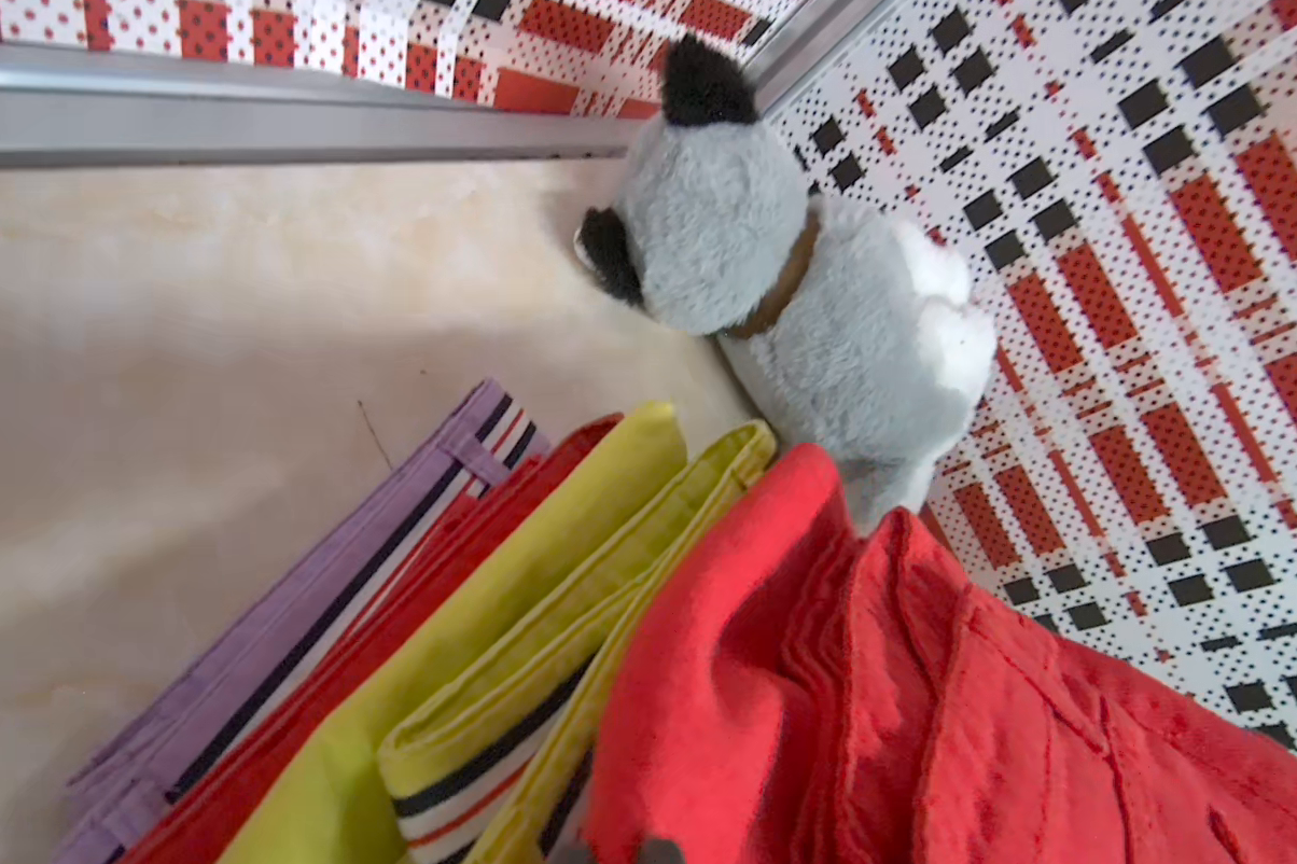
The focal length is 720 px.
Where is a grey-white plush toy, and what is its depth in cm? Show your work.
Position in the image: (820, 286)
Opposite edges: (639, 138), (960, 439)
Size in pixels = √((960 - 639)² + (439 - 138)²) = 440 px
Real size ≈ 22.9 cm
Depth = focal length × real size / size in pixels = 720 × 22.9 / 440 = 37.5 cm
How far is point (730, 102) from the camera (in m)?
0.369
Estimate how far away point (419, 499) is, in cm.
26.9
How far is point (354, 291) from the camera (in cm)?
29.6
